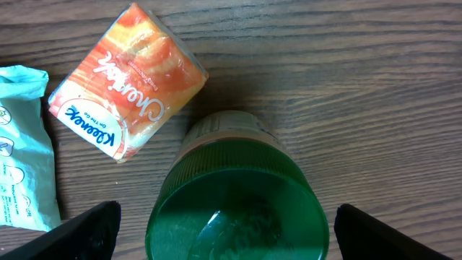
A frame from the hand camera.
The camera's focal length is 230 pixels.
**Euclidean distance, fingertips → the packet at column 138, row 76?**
3.2 inches.

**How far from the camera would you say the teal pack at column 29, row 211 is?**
5.8 inches.

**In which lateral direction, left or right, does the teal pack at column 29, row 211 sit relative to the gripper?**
Left.

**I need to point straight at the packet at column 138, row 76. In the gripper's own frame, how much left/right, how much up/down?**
1.8 inches left and 1.8 inches up.

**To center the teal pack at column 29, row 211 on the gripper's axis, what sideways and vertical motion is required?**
5.0 inches left and 1.5 inches down.

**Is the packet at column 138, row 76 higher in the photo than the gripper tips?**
Yes.

